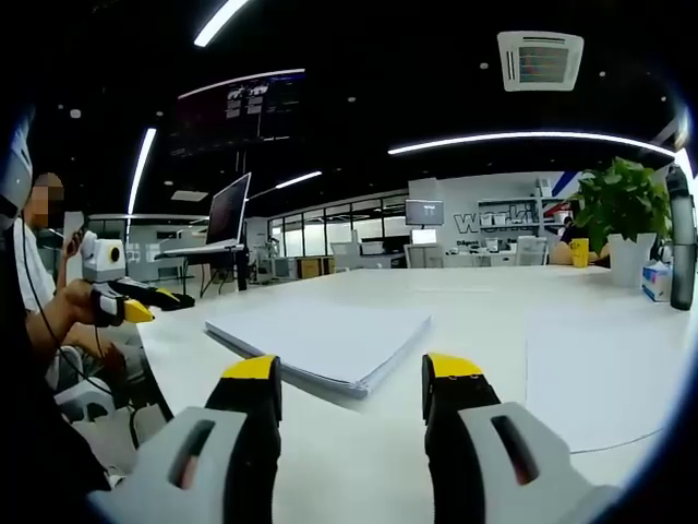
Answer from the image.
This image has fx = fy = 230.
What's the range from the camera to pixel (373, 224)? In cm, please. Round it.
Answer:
The camera is 552 cm from pixel (373, 224).
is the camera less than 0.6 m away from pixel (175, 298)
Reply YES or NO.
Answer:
YES
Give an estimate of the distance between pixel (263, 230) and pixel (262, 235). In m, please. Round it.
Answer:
approx 0.11 m
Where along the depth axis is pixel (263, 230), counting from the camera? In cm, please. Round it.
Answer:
That's 555 cm.
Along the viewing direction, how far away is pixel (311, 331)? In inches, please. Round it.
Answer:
11 in from the camera.
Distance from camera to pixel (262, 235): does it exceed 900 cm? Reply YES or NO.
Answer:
NO
